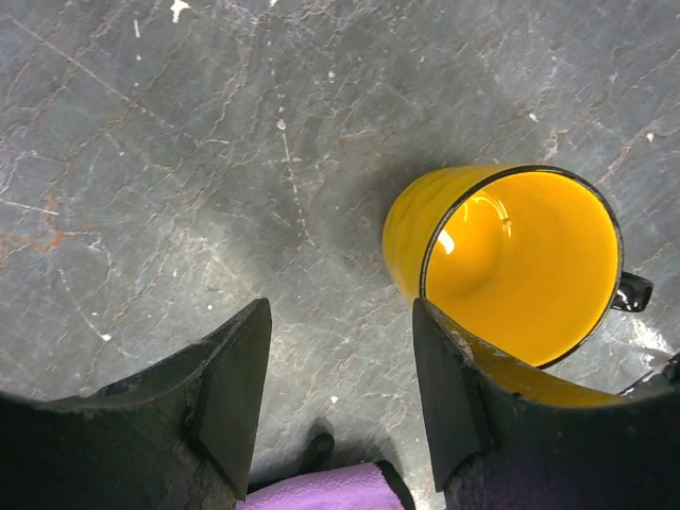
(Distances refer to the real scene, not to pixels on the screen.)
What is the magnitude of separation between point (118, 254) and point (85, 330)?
4.9cm

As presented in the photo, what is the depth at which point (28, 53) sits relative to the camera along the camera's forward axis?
0.646ft

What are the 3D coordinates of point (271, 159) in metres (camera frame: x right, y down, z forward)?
(-0.040, -0.051, 0.224)

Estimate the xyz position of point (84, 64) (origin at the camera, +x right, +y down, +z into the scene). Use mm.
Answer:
(-129, -93, 201)

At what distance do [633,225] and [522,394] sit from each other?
0.253m

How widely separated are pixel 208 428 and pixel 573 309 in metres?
0.162

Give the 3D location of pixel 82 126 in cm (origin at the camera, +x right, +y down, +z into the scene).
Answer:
(-13.4, -6.4, 20.7)

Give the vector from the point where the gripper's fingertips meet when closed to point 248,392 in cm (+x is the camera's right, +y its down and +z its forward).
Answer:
(-2.5, 1.9, -3.5)

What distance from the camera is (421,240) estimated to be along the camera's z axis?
0.546 feet

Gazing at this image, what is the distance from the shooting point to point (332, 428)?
0.267 metres

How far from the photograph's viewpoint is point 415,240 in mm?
172

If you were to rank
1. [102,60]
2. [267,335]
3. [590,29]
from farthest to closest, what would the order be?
[590,29] → [102,60] → [267,335]

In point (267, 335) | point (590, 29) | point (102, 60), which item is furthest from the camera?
point (590, 29)

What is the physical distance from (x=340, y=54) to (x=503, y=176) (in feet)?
0.382

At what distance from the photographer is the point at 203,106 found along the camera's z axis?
0.213 m

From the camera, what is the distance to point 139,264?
0.226 metres

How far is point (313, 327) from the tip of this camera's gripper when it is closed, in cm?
10.4

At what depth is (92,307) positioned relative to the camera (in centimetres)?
22.8

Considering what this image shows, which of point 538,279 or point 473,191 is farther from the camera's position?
point 538,279

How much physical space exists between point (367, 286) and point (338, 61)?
0.412ft

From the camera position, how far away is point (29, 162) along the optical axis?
208 mm

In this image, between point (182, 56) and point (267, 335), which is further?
point (182, 56)

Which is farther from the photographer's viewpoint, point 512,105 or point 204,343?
point 512,105

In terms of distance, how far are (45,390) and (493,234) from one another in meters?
0.274

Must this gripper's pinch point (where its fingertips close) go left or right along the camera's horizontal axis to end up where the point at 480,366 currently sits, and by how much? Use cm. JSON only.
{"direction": "right", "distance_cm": 3.1}

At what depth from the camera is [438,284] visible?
244 mm

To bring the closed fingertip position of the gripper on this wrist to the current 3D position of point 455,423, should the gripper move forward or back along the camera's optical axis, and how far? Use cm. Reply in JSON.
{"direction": "back", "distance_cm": 5.6}
